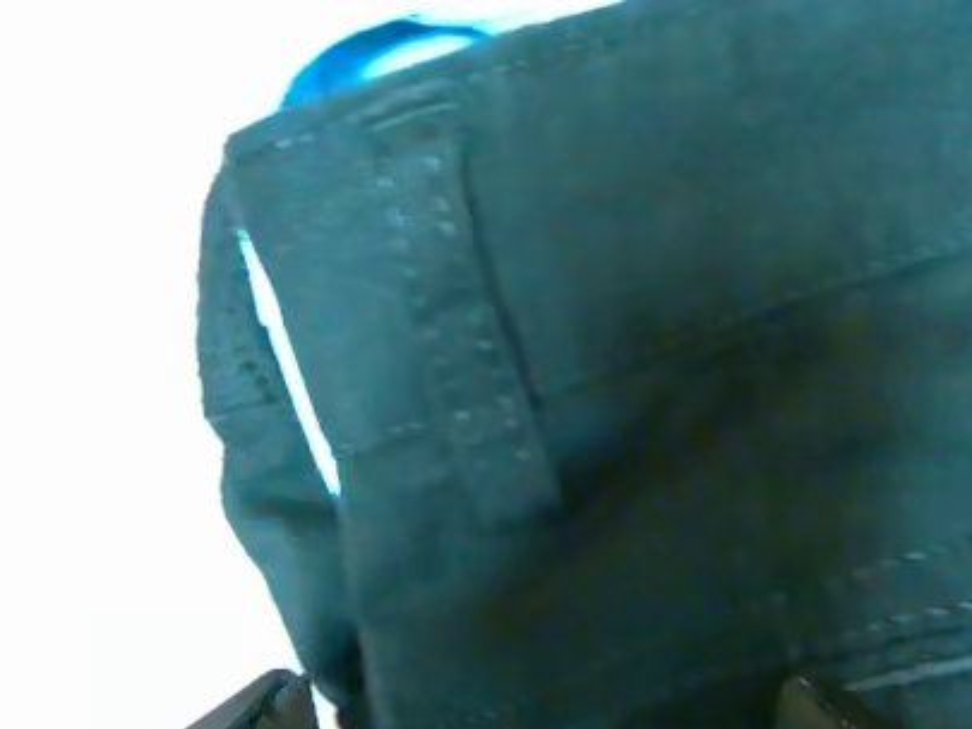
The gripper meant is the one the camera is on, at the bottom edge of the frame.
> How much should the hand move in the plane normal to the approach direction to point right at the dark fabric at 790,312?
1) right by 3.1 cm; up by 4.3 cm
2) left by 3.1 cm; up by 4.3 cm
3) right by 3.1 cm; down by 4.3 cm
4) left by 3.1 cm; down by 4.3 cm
1
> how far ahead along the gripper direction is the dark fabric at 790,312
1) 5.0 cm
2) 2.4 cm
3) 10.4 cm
2
